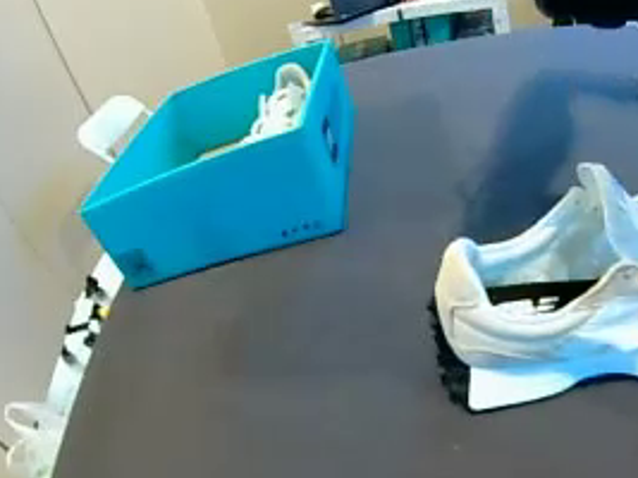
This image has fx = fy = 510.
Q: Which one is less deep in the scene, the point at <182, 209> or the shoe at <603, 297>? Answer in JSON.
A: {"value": "shoe at <603, 297>"}
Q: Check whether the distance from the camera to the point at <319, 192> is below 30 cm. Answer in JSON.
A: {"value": false}
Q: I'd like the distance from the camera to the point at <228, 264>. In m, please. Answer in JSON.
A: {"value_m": 0.619}
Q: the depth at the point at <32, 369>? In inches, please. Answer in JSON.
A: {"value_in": 68.1}
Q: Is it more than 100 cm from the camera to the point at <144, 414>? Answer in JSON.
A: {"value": false}
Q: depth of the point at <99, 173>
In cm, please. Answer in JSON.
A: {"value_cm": 255.2}
